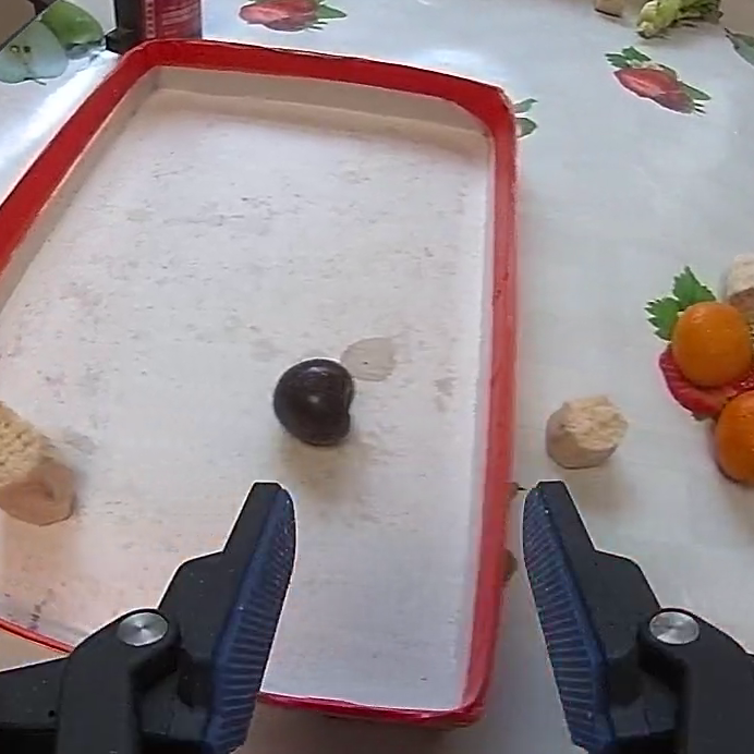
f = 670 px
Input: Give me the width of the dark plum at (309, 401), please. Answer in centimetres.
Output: 2.5 cm
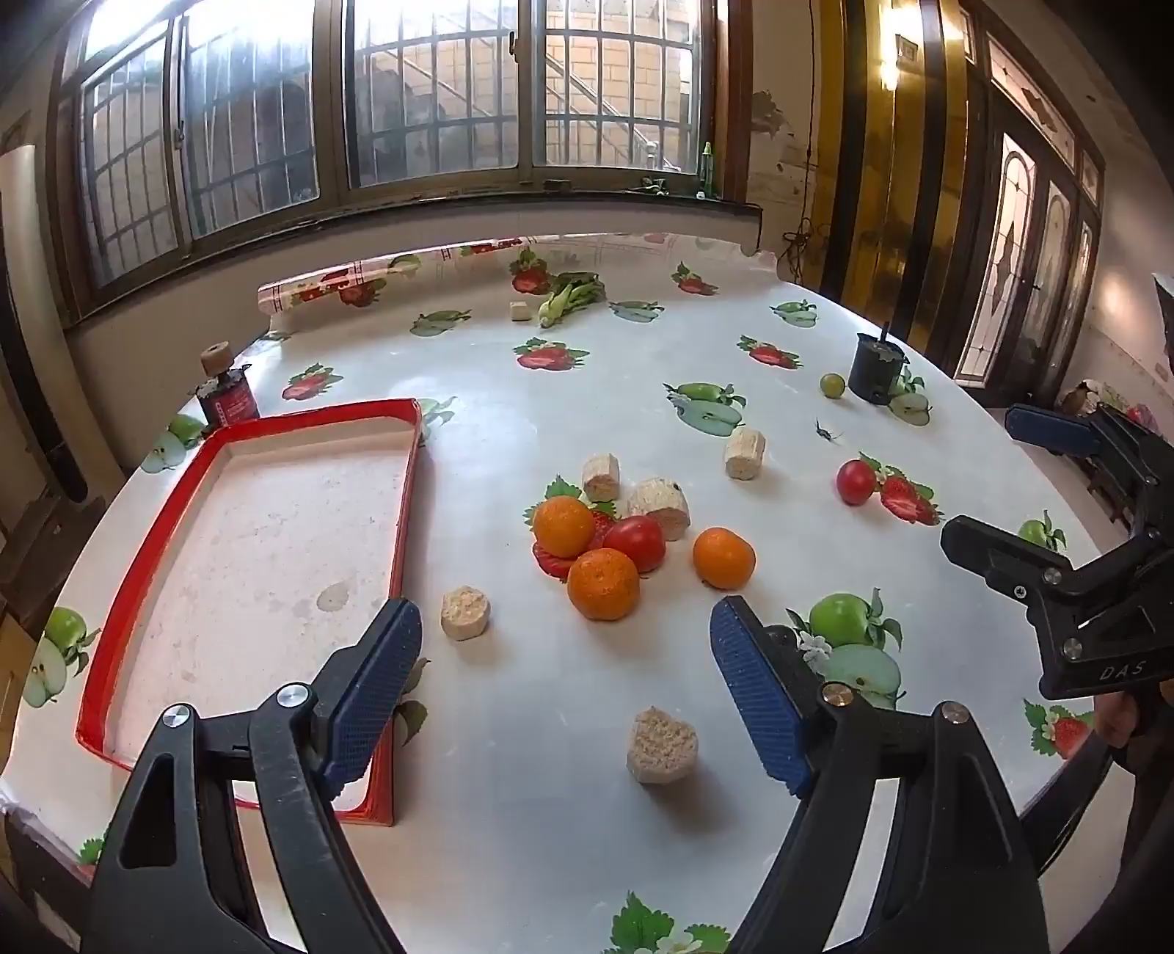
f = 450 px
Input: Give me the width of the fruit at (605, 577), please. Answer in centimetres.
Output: 3.5 cm
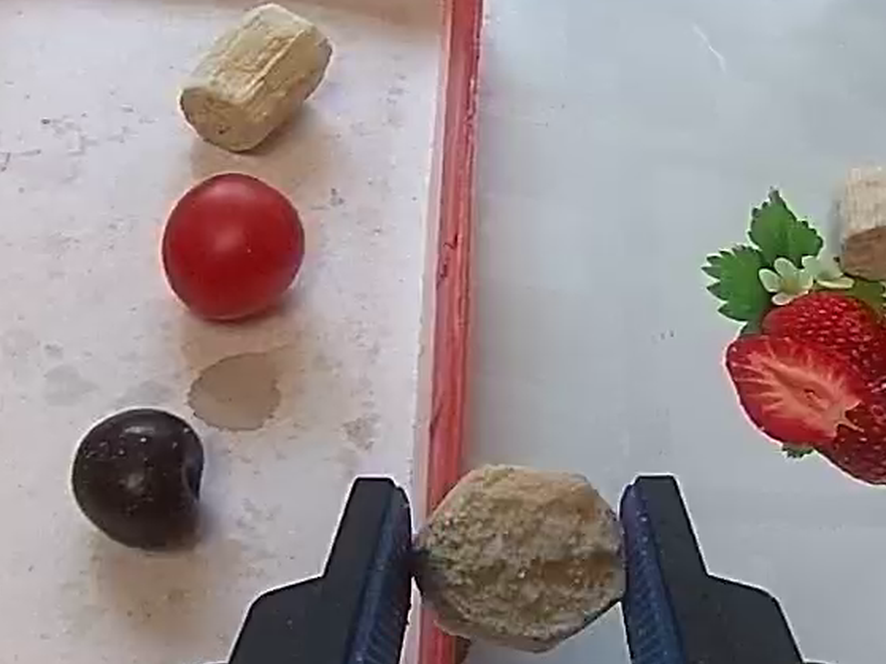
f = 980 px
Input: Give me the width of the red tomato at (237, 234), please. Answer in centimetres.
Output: 3.3 cm
